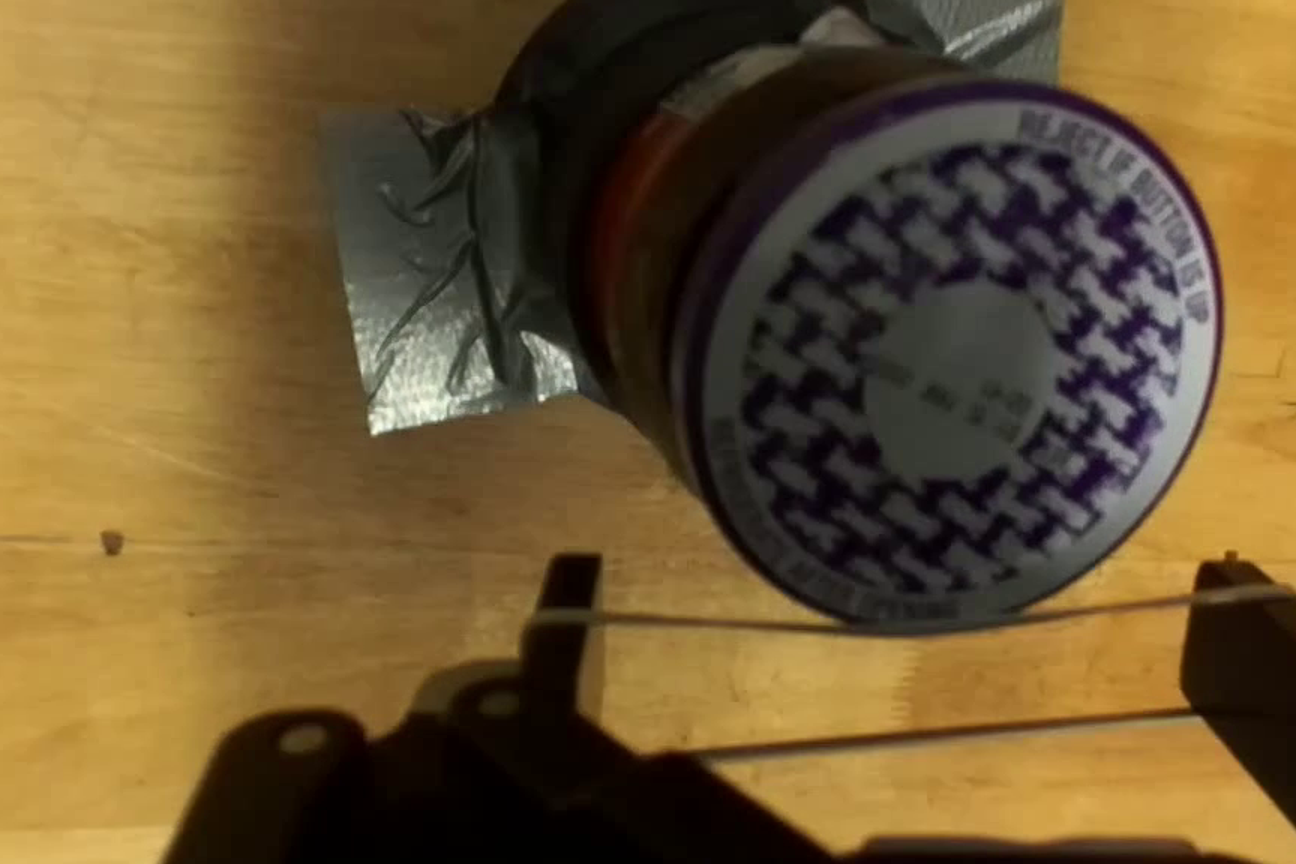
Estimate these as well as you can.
0.04 metres of clearance, enough for the purple-and-white lid?
Answer: No
